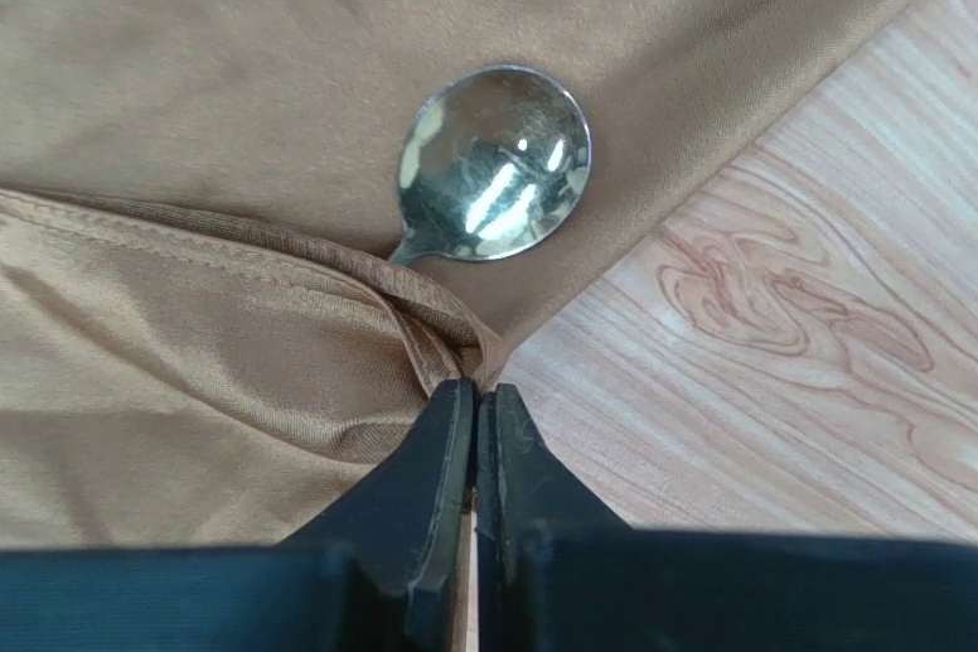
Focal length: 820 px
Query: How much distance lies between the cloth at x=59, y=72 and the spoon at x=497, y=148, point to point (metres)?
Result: Approximately 0.098 m.
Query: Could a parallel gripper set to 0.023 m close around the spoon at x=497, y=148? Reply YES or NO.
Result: NO.
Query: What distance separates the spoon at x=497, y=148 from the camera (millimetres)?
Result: Approximately 185 mm.
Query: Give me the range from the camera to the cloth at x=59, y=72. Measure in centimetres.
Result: Approximately 17.8 cm.
